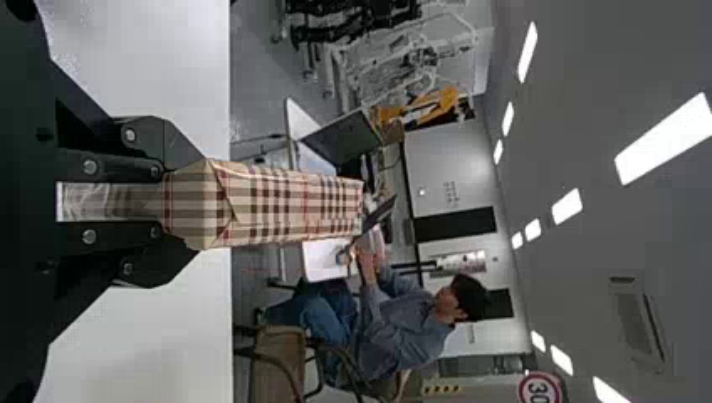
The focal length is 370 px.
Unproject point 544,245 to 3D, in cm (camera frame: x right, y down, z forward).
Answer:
(329.8, 83.3, 653.8)

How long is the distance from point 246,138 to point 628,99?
3.079 metres

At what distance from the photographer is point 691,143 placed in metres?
2.277

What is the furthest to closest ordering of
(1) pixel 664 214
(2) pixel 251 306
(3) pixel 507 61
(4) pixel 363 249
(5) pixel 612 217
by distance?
1. (3) pixel 507 61
2. (5) pixel 612 217
3. (1) pixel 664 214
4. (2) pixel 251 306
5. (4) pixel 363 249

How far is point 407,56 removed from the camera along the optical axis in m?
4.188

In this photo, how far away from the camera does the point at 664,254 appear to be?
287.0 cm

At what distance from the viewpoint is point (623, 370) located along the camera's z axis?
13.040 ft

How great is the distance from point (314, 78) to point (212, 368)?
140.22 inches

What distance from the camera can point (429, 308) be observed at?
6.104 ft

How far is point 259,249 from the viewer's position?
7.365ft

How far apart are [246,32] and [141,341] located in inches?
105.74

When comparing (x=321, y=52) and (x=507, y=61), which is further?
(x=507, y=61)

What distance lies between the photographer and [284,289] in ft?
7.978

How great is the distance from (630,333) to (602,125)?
208.4 cm

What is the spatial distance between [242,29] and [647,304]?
405.6 cm

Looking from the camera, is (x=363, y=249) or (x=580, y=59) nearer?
(x=363, y=249)

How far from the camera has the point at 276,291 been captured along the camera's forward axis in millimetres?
2348

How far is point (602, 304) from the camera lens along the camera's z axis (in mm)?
4296

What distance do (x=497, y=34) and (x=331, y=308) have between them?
23.152 ft

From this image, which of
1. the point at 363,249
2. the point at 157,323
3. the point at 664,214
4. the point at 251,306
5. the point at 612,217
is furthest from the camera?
the point at 612,217

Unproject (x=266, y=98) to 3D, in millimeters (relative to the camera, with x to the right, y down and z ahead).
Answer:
(-727, -774, 2774)

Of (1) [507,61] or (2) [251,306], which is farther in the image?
(1) [507,61]

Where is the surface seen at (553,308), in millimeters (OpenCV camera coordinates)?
(3543, 2007, 6703)
